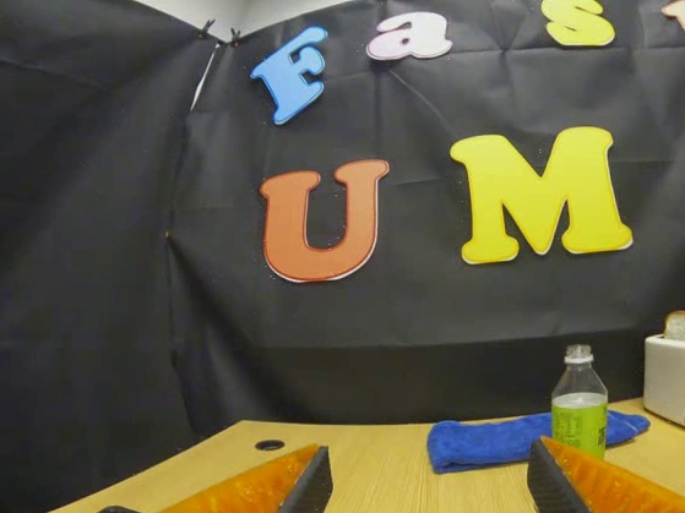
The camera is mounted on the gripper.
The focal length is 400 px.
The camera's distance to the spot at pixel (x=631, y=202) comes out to 61.4 cm.
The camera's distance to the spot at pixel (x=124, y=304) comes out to 80.8 cm.
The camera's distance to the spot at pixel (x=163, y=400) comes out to 80.8 cm.
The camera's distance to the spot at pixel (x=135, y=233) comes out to 88.1 cm.
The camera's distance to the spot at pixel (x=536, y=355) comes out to 63.6 cm.
